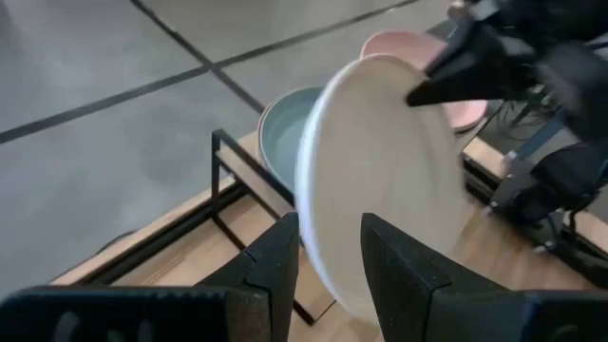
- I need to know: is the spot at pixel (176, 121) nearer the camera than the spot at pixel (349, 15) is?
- Yep.
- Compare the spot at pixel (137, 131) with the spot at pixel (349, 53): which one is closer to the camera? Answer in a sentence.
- Depth-wise, of the spot at pixel (137, 131) and the spot at pixel (349, 53), the nearer is the spot at pixel (137, 131).
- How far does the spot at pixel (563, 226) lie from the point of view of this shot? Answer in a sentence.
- Seen from the camera, the spot at pixel (563, 226) lies at a depth of 1.8 feet.
